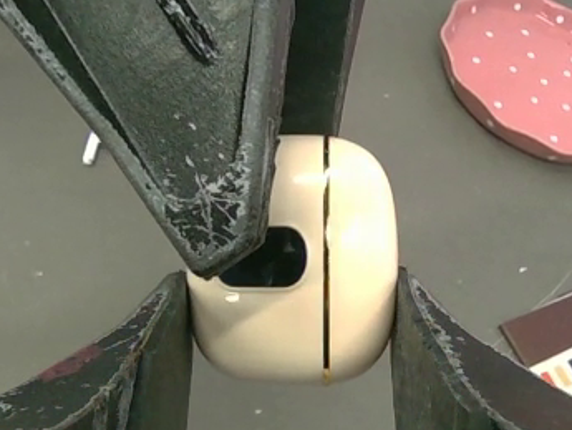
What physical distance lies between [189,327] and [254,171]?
35mm

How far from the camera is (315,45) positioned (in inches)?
6.01

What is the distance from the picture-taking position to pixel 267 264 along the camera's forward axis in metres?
0.129

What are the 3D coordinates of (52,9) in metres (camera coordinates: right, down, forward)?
(-0.040, -0.035, 0.111)

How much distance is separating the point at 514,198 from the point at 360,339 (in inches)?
14.98

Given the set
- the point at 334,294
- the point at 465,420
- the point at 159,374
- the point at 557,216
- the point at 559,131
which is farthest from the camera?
the point at 559,131

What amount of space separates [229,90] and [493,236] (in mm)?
382

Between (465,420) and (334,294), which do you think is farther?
(334,294)

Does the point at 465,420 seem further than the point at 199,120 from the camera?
No

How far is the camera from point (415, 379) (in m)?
0.111

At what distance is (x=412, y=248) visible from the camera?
0.431 metres

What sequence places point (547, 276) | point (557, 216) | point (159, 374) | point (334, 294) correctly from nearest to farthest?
point (159, 374)
point (334, 294)
point (547, 276)
point (557, 216)

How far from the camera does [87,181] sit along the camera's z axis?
40.5 centimetres

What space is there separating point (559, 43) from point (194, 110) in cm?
56.4

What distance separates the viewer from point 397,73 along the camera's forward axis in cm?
52.4

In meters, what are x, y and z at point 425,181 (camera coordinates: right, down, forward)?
(0.101, -0.024, 0.466)

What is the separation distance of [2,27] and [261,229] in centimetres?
42.0

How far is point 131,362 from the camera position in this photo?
9.4 centimetres

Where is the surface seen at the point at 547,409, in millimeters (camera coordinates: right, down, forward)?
(31, 23, 77)

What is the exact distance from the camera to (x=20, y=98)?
42.8cm

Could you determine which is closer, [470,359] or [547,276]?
[470,359]

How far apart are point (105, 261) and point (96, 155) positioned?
77 mm

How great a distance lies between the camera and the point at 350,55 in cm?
15.7
